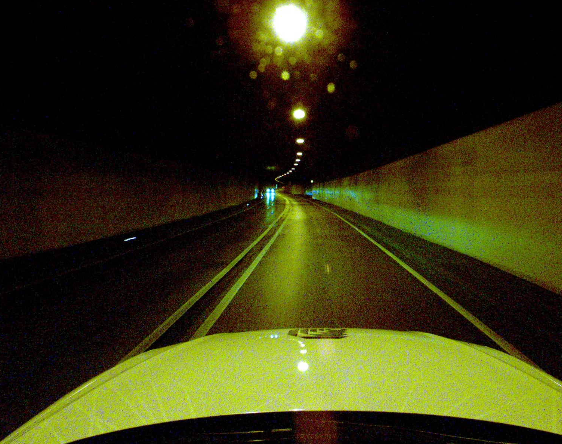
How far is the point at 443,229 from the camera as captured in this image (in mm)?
9090

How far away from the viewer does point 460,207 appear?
8.02 metres

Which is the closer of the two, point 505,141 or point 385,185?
point 505,141

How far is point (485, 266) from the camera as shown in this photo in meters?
6.25

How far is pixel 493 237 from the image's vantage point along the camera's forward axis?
21.4ft

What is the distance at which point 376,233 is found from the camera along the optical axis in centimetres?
1245

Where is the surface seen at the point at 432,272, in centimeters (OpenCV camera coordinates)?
(282, 91, 657)

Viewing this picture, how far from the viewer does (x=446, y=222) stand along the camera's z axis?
890 centimetres

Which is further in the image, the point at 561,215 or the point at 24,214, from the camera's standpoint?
the point at 24,214

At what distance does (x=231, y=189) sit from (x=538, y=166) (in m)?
26.8

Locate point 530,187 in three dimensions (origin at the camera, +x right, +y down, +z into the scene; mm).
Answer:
(3935, -529, 5330)

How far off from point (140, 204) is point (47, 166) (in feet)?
15.8

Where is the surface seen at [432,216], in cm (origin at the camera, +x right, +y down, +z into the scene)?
(433, -14, 995)

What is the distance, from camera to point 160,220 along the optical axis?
1538cm

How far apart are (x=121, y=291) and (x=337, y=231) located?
28.5 ft

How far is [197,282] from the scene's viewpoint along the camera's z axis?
21.8ft

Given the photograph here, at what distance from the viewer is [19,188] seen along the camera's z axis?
8.06 metres

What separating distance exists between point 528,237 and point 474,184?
2119 millimetres

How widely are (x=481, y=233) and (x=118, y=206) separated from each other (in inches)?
413

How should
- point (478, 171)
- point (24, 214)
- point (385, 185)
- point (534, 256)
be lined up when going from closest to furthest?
1. point (534, 256)
2. point (478, 171)
3. point (24, 214)
4. point (385, 185)

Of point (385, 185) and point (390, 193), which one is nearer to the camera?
point (390, 193)

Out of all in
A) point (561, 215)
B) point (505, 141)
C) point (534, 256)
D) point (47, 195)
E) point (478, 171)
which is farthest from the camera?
point (47, 195)

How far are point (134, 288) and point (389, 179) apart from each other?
1150 cm
